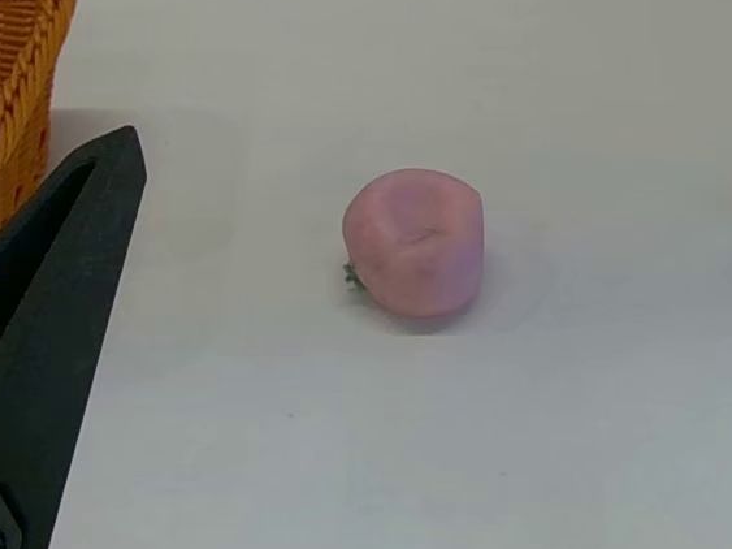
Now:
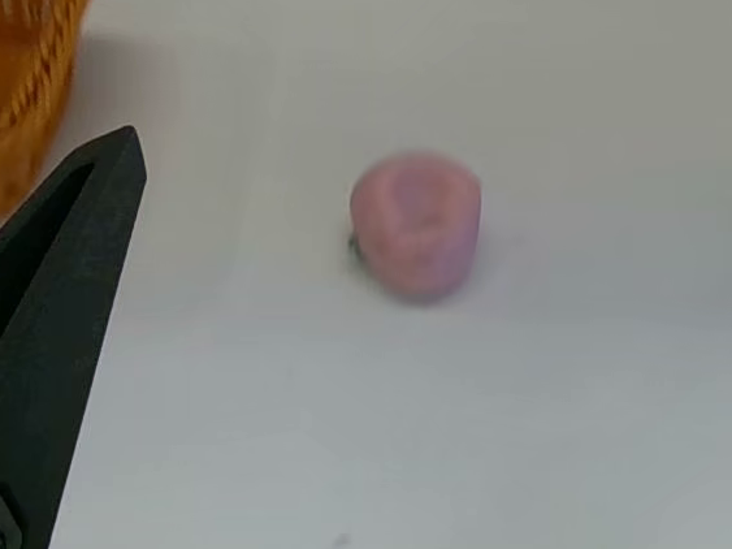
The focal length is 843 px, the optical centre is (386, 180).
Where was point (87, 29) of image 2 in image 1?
[57, 95]
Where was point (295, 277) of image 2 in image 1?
[289, 315]
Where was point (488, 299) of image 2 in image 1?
[502, 318]
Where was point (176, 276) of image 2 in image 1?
[159, 326]
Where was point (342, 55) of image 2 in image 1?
[326, 104]
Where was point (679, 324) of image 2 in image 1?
[715, 323]
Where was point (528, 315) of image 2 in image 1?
[548, 329]
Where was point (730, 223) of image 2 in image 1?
out of view
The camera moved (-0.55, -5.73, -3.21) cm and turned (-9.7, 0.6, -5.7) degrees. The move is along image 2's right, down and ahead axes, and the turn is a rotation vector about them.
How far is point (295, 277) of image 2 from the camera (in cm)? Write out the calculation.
In image 1: (289, 315)
Lens distortion: small
Corrected for the turn = (289, 315) rotated by (9.7, -0.6, 5.7) degrees = (275, 161)
Shift in y = 161 − 277 = -116 px
Pixels from centre = 161 − 180 = -19 px
Depth = (focal length × move down − pixels from centre × move ahead) / shift = (843 × (-5.73) − (-19) × (-3.21)) / (-116) = (-4830.39 − 60.99) / (-116) = -4891.38 / (-116) = 42.2 cm
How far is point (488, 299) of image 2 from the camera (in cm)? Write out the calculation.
In image 1: (502, 318)
Lens distortion: small
Corrected for the turn = (502, 318) rotated by (9.7, -0.6, 5.7) degrees = (484, 184)
Shift in y = 184 − 299 = -115 px
Pixels from centre = 184 − 180 = 4 px
Depth = (focal length × move down − pixels from centre × move ahead) / shift = (843 × (-5.73) − 4 × (-3.21)) / (-115) = (-4830.39 − (-12.84)) / (-115) = -4817.55 / (-115) = 41.9 cm
